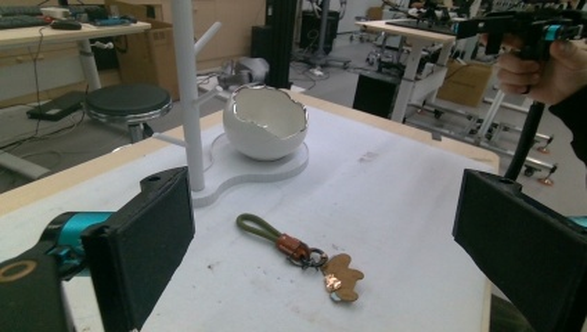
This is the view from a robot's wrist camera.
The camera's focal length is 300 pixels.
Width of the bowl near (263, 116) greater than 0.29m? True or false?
False.
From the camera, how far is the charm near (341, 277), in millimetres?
~317mm.
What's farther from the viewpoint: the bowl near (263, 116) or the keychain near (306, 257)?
The bowl.
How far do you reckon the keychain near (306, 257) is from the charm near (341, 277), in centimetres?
~4.2cm.
